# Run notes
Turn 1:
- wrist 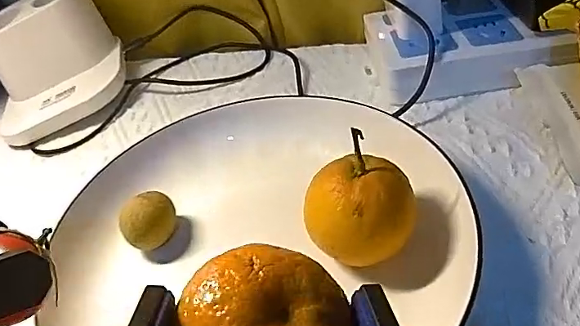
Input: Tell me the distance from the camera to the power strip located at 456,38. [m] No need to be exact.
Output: 0.27 m
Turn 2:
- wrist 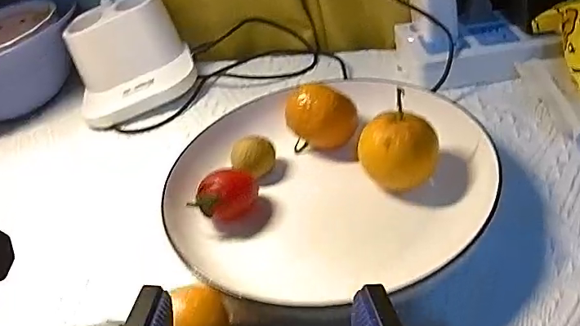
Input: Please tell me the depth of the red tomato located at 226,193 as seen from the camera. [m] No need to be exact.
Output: 0.26 m
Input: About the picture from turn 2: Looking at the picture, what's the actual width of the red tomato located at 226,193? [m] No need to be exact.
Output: 0.03 m
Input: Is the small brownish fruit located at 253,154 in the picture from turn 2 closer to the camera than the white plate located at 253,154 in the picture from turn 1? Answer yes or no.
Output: no
